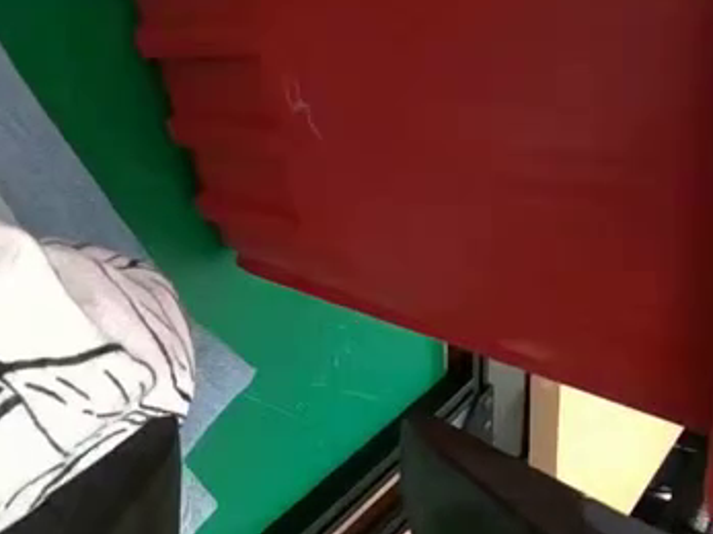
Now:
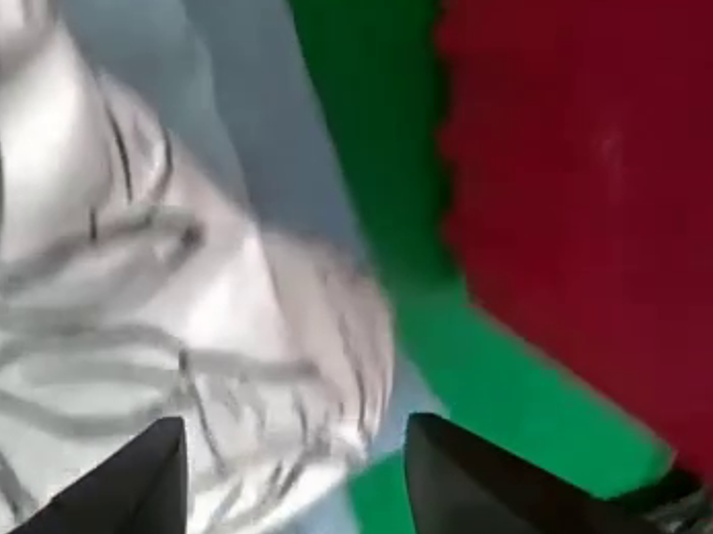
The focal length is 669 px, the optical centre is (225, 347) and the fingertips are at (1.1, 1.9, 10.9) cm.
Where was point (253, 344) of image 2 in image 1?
[58, 341]
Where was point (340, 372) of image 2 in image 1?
[144, 347]
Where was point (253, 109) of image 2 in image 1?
out of view
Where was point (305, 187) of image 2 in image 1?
[65, 200]
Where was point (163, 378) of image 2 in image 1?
out of view
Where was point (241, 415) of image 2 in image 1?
[68, 407]
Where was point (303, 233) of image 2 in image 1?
[70, 245]
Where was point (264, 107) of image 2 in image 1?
out of view
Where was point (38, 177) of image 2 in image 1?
out of view
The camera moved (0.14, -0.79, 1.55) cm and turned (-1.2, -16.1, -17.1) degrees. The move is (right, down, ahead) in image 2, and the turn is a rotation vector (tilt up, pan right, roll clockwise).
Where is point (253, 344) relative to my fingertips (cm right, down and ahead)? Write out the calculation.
Same point in image 1: (58, 341)
Lens distortion: small
With the camera's turn undone = (58, 341) rotated by (1.2, 16.1, 17.1) degrees = (257, 307)
Disparity in y = 307 - 344 = -37 px
Pixels from centre = 307 - 347 = -40 px
Depth = (focal length * move down - pixels from centre * move ahead) / disparity = (669 * (-0.79) - (-40) * 1.55) / (-37) = (-528.51 - (-62)) / (-37) = -466.51 / (-37) = 12.6 cm
Right of the camera = (x - centre x) * depth / focal length = (253 - 225) * 12.6 / 669 = 0.5 cm
Down from the camera = (y - centre y) * depth / focal length = (344 - 347) * 12.6 / 669 = -0.1 cm
Offset = (right, down, depth) - fingertips = (0.5, -0.1, 12.6) - (1.1, 1.9, 10.9) = (-0.6, -2.0, 1.7) cm
Between the fingers? no
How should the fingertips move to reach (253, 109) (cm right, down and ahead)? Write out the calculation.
Same point in image 1: out of view, so can't triangulate
Estimated depth ~ 16.1 cm
Right of the camera = (x - centre x) * depth / focal length = (253 - 225) * 16.1 / 669 = 0.7 cm
Down from the camera = (y - centre y) * depth / focal length = (109 - 347) * 16.1 / 669 = -5.7 cm
Offset = (right, down, depth) - fingertips = (0.7, -5.7, 16.1) - (1.1, 1.9, 10.9) = (-0.4, -7.6, 5.2) cm
Between the fingers? no
